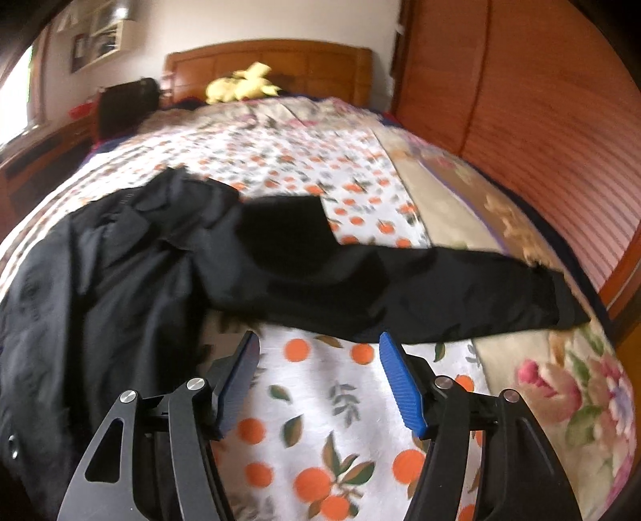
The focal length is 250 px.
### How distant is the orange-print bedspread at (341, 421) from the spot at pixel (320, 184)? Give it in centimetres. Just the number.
38.7

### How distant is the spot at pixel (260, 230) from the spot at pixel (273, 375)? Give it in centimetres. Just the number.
12.6

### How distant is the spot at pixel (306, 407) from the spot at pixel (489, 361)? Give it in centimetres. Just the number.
16.8

